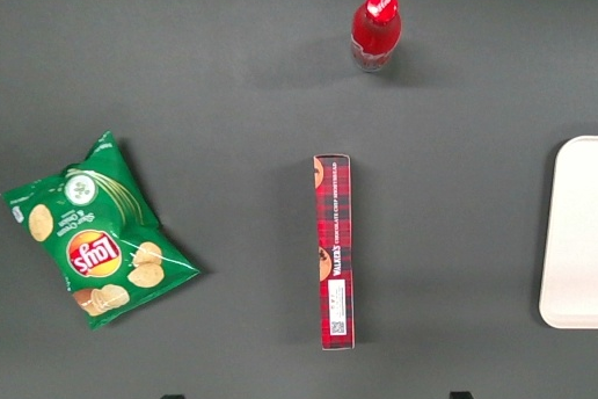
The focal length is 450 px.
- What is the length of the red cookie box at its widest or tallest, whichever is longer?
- 22.7cm
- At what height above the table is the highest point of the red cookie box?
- 8.0cm
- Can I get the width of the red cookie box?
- 3.5cm
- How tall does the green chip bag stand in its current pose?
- 8.2cm
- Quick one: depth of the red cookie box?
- 49.3cm
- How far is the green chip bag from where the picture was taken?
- 51.2cm
